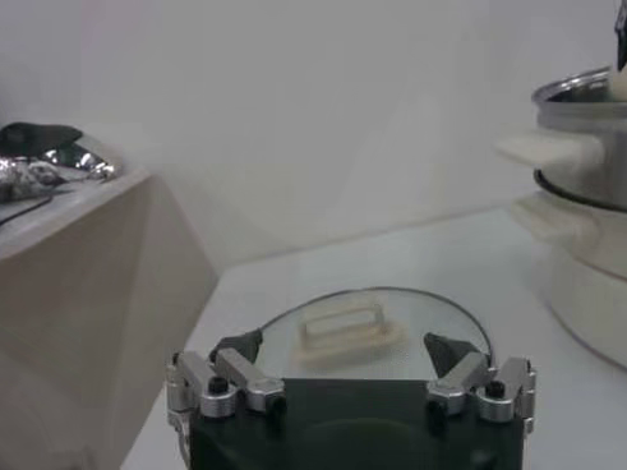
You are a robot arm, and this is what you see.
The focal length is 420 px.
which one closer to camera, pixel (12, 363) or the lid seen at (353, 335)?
lid seen at (353, 335)
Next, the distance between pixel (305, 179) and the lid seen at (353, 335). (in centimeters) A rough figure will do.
34
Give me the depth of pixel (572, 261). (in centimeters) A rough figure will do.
35
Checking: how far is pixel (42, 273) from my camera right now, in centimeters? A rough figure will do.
77
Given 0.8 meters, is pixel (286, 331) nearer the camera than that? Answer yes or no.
Yes.
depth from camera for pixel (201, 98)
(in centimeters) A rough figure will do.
65
